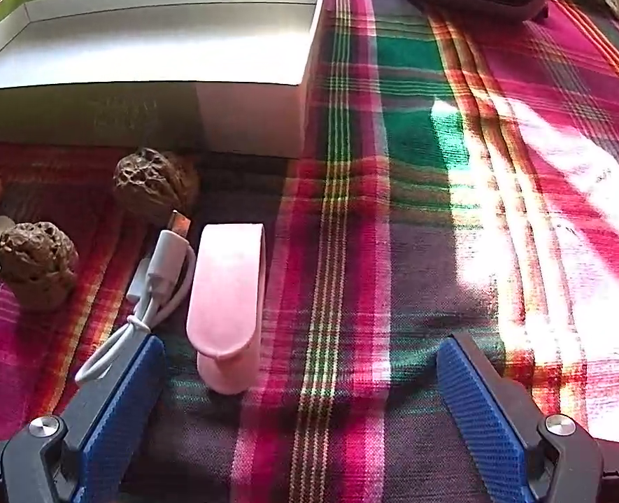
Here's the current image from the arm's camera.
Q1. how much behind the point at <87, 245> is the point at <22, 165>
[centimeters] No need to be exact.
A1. 2 cm

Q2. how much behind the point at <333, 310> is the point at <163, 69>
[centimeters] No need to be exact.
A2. 7 cm

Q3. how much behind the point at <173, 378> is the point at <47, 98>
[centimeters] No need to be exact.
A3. 3 cm

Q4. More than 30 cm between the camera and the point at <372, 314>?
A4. no

